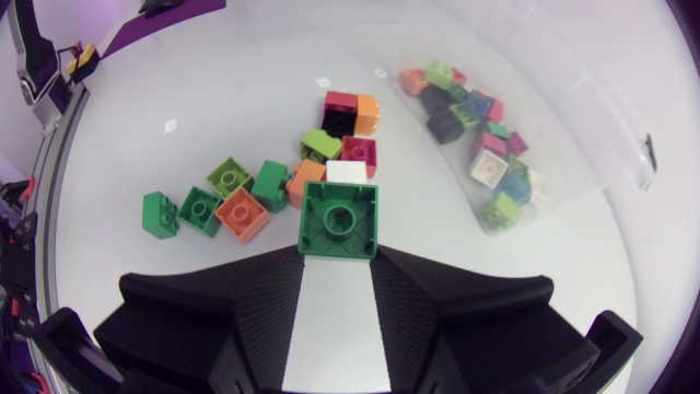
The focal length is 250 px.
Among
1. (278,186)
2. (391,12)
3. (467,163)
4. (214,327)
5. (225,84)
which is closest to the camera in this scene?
(214,327)

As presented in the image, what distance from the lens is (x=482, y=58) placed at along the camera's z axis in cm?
15.0

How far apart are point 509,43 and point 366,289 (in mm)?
210

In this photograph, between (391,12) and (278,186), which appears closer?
(278,186)

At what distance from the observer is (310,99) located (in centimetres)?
27.8

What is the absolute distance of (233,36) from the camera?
346 millimetres

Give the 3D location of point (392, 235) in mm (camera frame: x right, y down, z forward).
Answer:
(45, 44, 209)

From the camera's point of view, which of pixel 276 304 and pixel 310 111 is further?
pixel 310 111

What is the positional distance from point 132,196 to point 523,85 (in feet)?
1.176

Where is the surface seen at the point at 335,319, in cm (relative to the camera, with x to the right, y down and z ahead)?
(-0.4, 10.3, 17.1)

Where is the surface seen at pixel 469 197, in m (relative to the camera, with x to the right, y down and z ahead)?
(0.132, 0.013, 0.230)

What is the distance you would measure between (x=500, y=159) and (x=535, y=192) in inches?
1.65

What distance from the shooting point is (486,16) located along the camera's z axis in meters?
0.121

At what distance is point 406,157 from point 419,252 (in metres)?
0.100

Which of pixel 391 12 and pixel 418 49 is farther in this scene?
pixel 391 12

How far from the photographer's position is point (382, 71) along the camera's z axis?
0.321 meters

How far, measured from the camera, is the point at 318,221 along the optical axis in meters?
0.106

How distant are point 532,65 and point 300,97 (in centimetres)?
24.0

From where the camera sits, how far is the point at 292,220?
0.206m

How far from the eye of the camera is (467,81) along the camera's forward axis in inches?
7.02

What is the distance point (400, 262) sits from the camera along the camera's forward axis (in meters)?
0.071

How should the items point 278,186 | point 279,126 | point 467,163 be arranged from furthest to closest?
point 279,126
point 467,163
point 278,186

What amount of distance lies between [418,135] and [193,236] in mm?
253
